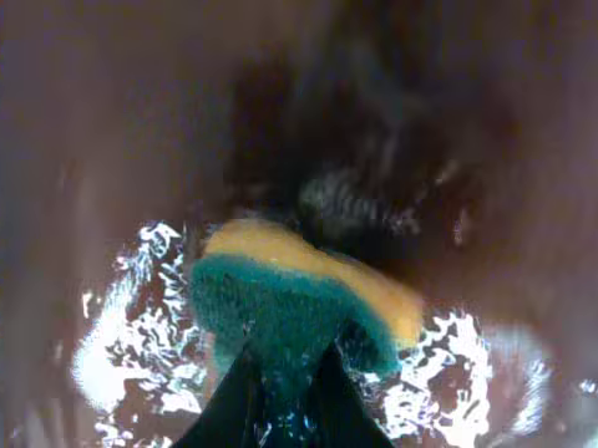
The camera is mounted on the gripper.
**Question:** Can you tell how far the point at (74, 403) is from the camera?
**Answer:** 11.4 centimeters from the camera.

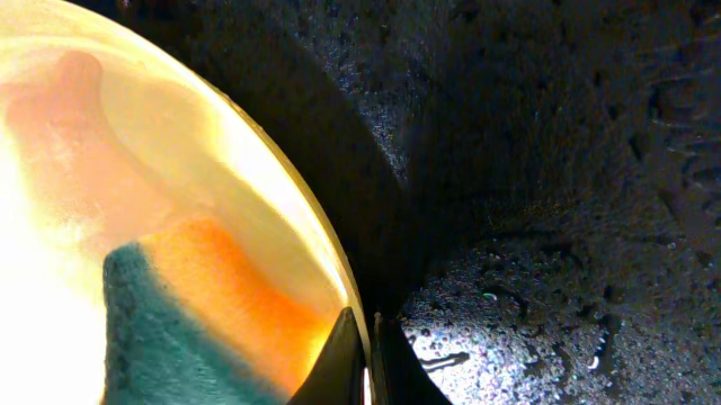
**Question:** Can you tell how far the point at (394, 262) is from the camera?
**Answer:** 9.3 centimeters from the camera.

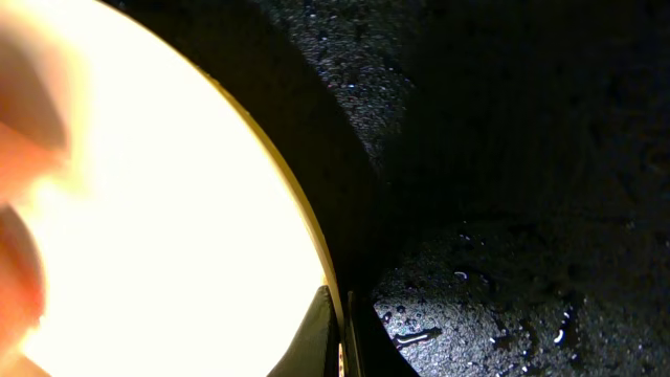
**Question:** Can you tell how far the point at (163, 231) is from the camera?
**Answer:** 10.9 centimeters from the camera.

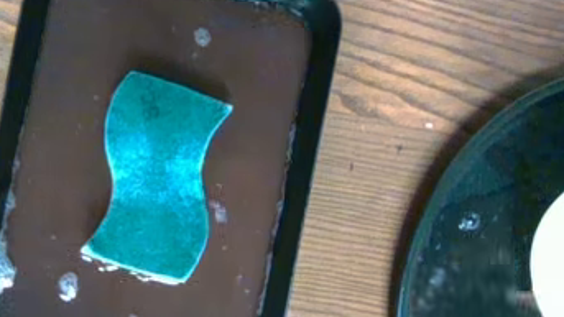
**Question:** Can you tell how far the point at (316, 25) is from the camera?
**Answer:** 36.4 centimeters from the camera.

